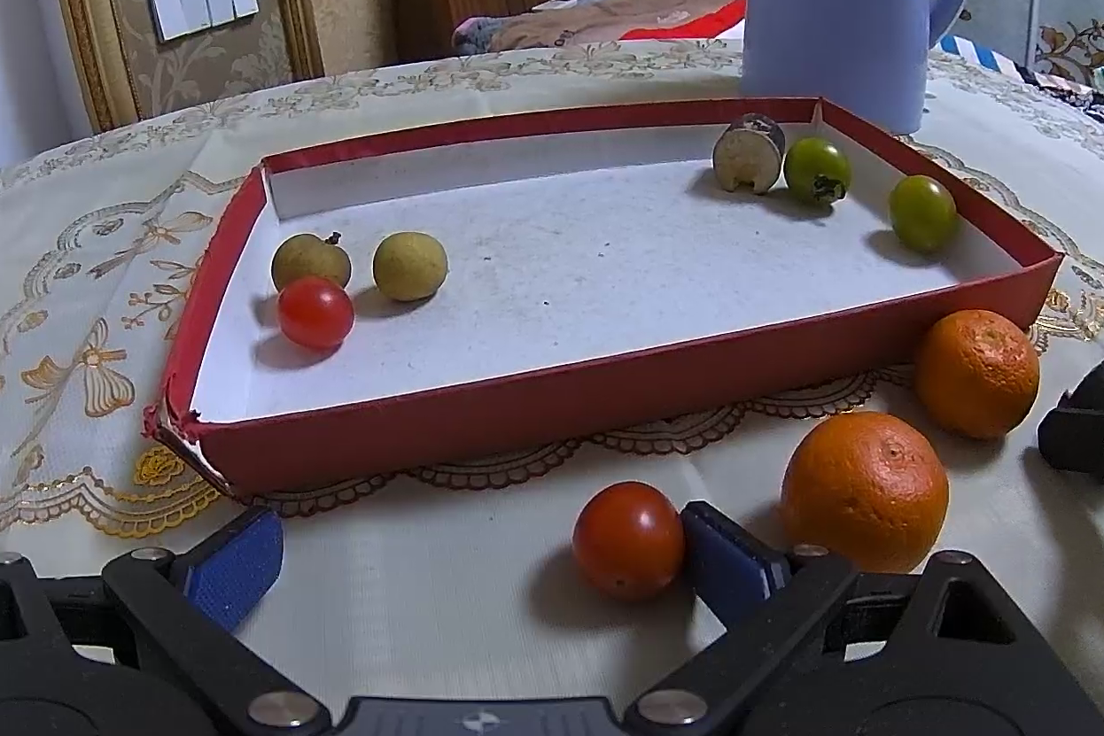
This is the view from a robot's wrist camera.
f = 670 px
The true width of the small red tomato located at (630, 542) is 25mm.
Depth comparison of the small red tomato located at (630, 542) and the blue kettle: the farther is the blue kettle.
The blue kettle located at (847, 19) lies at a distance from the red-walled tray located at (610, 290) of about 303mm.
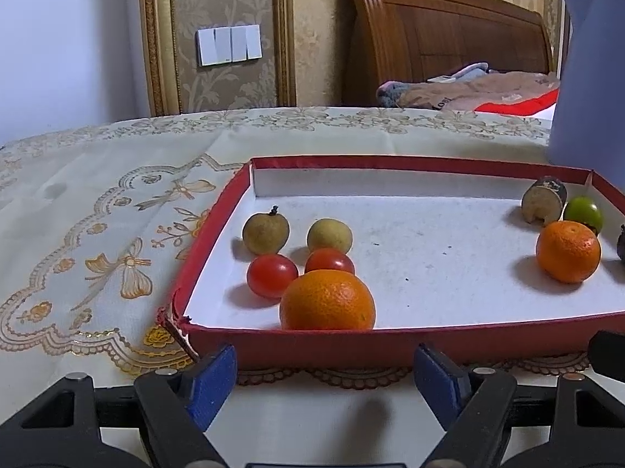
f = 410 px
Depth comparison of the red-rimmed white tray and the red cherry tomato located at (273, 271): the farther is the red-rimmed white tray.
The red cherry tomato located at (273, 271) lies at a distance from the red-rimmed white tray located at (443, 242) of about 125mm.
